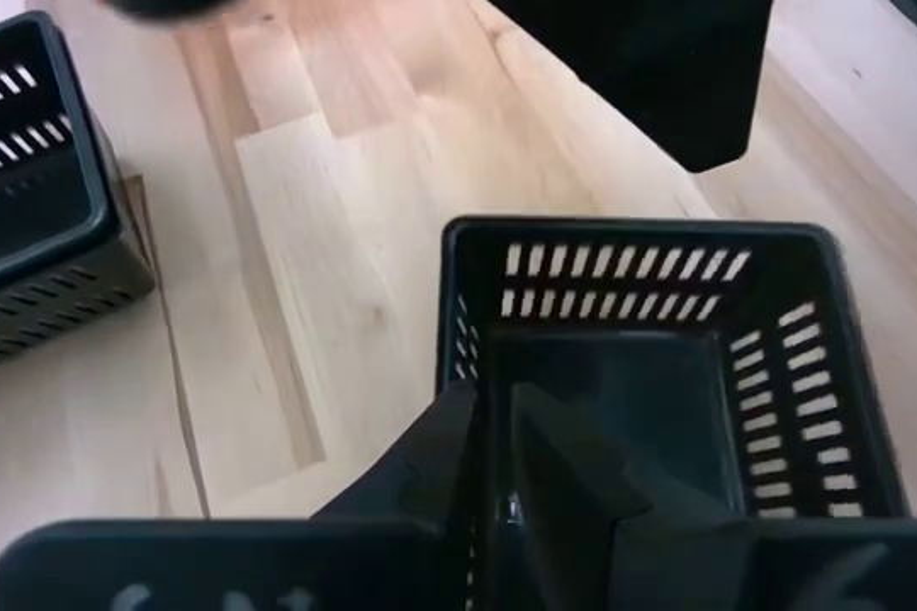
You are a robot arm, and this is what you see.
what sideways move puts the gripper in line with the black basket near (7, 279)?
[A] left 0.163m
[B] right 0.163m
[A]
Advance the TCP 0.2m along its approach direction: would it remain short of the black basket near (7, 279)?
[A] No
[B] Yes
[A]
